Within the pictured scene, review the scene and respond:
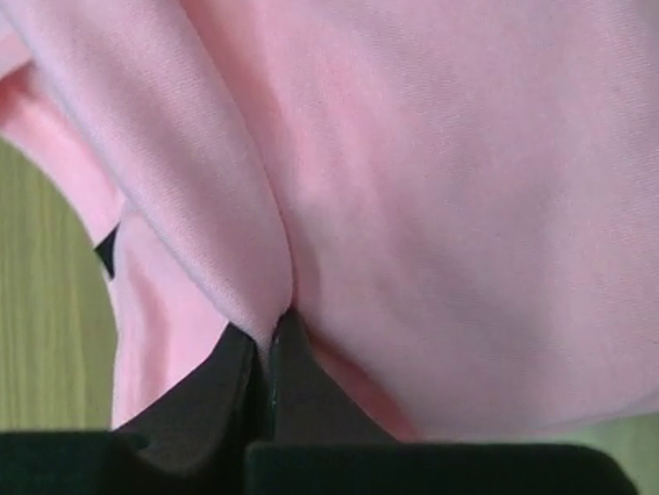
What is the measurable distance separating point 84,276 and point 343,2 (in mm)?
179

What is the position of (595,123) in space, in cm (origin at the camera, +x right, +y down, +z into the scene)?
(5.9, -2.7, 14.4)

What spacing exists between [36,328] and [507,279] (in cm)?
22.8

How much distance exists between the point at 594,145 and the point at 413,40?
0.152 feet

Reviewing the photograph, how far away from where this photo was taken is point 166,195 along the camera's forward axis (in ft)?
0.424

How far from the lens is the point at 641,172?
142 mm

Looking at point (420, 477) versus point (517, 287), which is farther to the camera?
point (517, 287)

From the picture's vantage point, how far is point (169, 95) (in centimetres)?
13.3

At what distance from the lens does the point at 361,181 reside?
14.5 centimetres

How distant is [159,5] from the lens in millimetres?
136

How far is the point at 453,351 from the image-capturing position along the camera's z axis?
151 millimetres

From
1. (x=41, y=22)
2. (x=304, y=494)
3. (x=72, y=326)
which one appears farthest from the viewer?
(x=72, y=326)

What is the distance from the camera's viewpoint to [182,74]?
13.4 centimetres

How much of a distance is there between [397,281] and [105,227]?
14.7 centimetres

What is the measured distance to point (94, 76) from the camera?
0.432 ft

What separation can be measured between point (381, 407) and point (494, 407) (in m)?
0.027

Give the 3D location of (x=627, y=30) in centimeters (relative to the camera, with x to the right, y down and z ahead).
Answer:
(6.4, -4.7, 14.0)

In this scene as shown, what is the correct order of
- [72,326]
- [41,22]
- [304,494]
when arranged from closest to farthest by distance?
[304,494], [41,22], [72,326]

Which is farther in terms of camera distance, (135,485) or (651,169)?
(651,169)

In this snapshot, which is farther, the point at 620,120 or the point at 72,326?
the point at 72,326

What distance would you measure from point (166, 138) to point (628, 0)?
10.3 cm

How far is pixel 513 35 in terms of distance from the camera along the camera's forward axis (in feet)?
0.475

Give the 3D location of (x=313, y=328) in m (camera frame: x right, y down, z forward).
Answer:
(-0.004, 0.018, 0.144)
